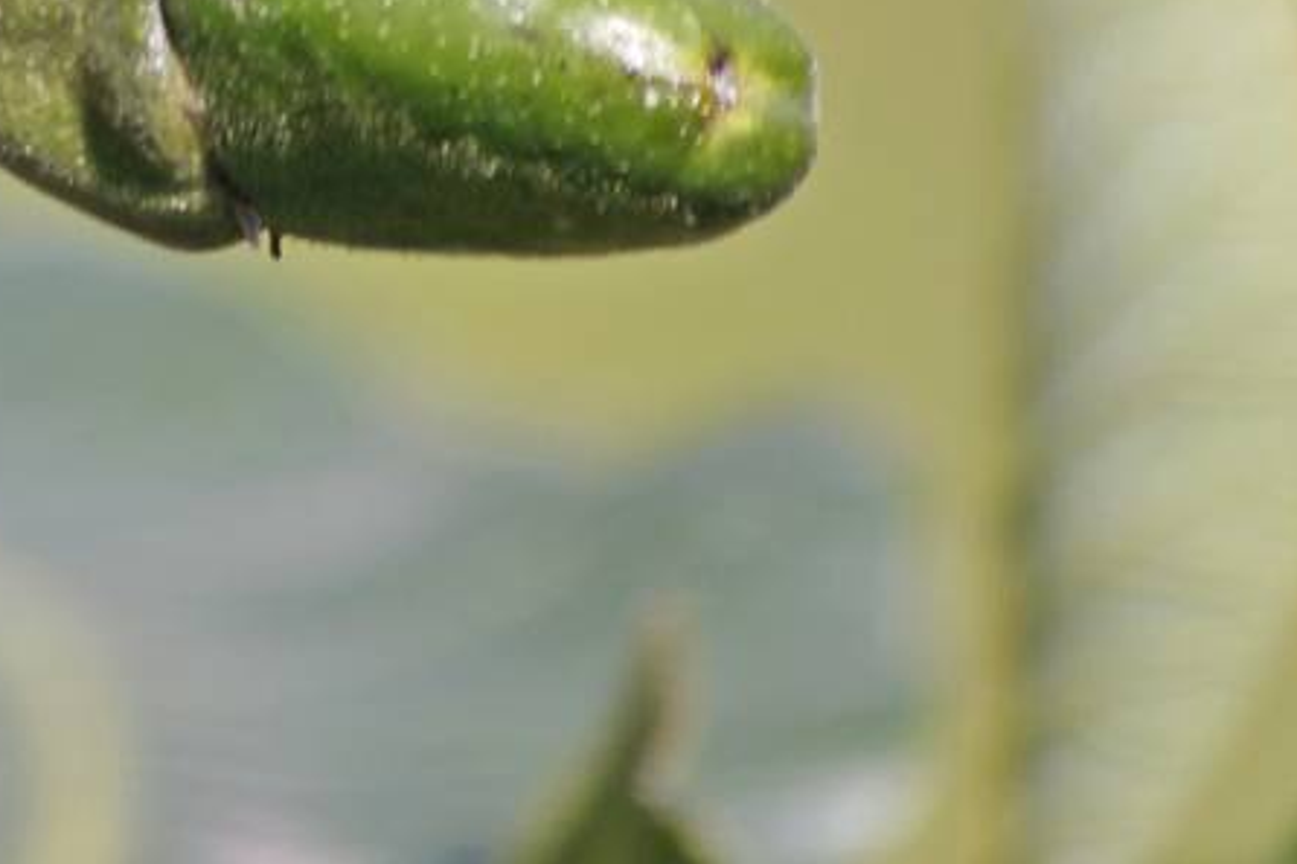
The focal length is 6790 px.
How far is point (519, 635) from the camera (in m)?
0.470
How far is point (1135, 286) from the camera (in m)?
0.392
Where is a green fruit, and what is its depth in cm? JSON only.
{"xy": [475, 77], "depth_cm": 23.5}
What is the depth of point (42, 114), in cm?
24.7
